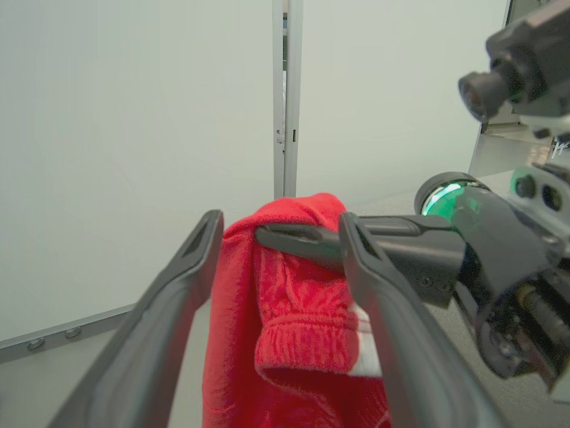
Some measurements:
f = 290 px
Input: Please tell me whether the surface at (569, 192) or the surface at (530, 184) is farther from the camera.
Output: The surface at (530, 184)
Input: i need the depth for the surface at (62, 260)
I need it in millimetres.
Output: 667 mm
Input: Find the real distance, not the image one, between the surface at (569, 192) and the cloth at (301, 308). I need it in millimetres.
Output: 126 mm
